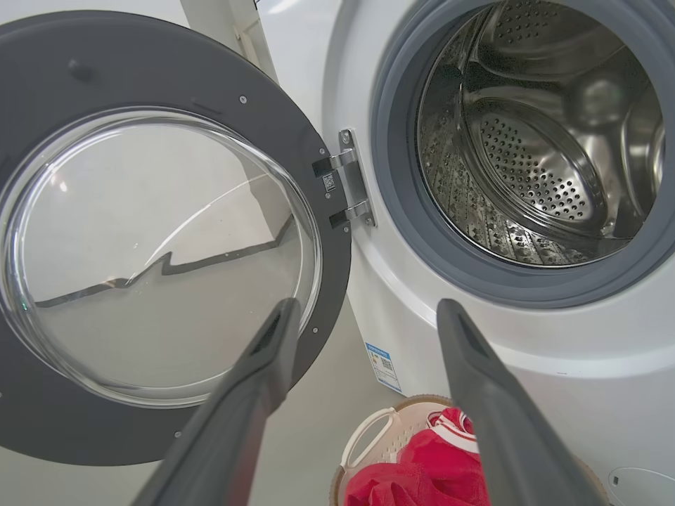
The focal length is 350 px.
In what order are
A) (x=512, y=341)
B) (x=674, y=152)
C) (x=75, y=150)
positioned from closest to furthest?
(x=674, y=152) → (x=75, y=150) → (x=512, y=341)

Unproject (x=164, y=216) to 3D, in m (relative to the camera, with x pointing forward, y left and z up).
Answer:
(0.364, 0.177, 0.037)

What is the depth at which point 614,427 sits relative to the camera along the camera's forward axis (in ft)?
1.100

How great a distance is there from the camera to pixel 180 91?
0.336 metres

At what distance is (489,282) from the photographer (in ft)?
1.364

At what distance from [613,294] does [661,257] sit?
2.22 inches

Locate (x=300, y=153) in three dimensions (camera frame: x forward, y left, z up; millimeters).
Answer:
(426, 45, 122)

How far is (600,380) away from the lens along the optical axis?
1.071ft

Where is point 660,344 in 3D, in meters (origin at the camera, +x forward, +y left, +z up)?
(0.281, -0.283, -0.081)

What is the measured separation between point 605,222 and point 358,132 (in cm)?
43.1

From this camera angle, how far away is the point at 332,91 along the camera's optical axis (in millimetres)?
404

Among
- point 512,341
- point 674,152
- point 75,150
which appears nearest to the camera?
point 674,152

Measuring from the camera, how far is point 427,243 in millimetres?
445

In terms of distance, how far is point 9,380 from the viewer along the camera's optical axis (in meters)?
0.299

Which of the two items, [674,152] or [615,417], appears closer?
[674,152]

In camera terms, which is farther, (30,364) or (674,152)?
(30,364)

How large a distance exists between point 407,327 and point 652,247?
334 mm

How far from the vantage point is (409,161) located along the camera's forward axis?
449mm

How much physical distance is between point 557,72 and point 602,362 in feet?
1.324

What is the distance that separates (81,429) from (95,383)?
0.141ft

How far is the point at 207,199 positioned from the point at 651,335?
1.485 feet

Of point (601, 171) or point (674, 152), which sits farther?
point (601, 171)

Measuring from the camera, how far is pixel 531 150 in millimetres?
554
